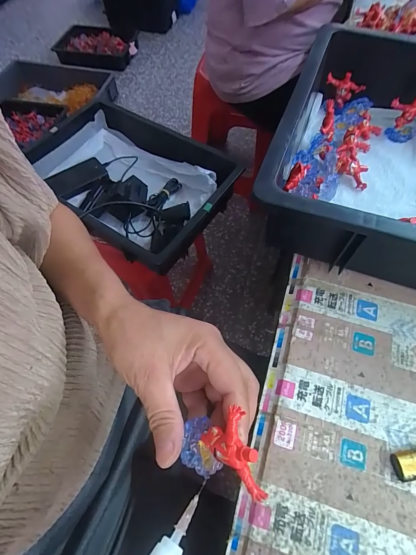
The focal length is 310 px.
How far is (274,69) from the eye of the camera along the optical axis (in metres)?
0.775

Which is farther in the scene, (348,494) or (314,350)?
(314,350)

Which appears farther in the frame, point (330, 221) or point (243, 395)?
point (330, 221)

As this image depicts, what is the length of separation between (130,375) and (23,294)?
88 mm

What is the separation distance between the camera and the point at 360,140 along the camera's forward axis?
40.4cm

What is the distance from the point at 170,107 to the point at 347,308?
164.5cm

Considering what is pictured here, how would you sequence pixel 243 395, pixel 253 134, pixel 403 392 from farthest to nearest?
pixel 253 134 → pixel 403 392 → pixel 243 395

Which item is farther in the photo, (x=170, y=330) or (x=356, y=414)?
(x=356, y=414)

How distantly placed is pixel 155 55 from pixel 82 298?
2294mm

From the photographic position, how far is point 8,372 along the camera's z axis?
0.199m

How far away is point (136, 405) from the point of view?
0.372 m

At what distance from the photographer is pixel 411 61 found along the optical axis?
0.416 meters

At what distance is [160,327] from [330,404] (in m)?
0.166

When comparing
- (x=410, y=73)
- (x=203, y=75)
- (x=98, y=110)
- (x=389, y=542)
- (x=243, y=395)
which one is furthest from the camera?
(x=203, y=75)

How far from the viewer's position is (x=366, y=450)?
0.839 ft

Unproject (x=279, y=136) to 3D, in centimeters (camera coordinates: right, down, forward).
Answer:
(6.8, -13.4, 29.8)

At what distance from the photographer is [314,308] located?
31.3 cm

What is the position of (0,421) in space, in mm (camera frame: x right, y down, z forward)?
(-137, 95, 207)

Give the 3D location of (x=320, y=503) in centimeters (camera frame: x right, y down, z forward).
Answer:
(8.7, 17.3, 23.9)

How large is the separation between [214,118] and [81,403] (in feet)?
3.408

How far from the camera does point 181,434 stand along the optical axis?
0.646ft

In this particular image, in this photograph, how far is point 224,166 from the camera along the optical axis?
0.705 meters

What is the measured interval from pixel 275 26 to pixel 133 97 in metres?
1.214
